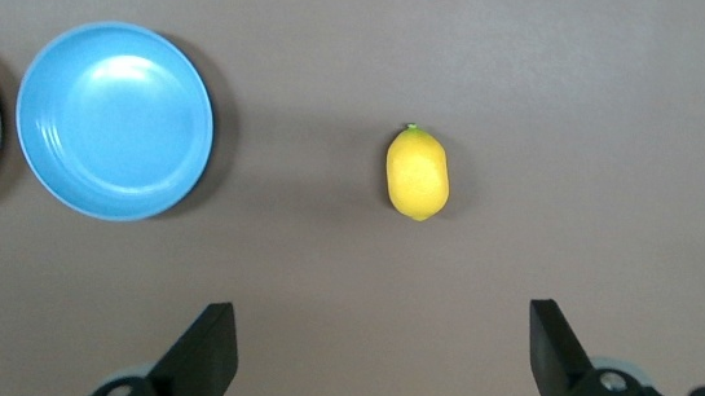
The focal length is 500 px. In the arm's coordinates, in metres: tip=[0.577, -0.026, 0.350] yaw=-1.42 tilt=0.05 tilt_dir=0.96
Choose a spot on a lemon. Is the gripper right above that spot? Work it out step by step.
Lemon: pixel (415, 165)
Spot straight below the gripper: (414, 165)
Gap right in the image ≈ 0.001 m
Gap up in the image ≈ 0.000 m
Image right, in the arm's axes = (cos(yaw), sin(yaw)) = (cos(-1.42), sin(-1.42)) = (0.150, -0.989)
Image up, in the arm's axes = (-sin(yaw), cos(yaw)) = (0.989, 0.150)
Move = gap right × image right + gap up × image up = 0.001 × (0.150, -0.989) + 0.000 × (0.989, 0.150) = (0.000, -0.001) m
Goal = tip + move = (0.577, -0.026) + (0.000, -0.001) = (0.577, -0.027) m
Length of the move = √(0.000² + (-0.001)²) = 0.001 m
Lined up (within 0.02 m)? 0.001 < 0.02, so yes
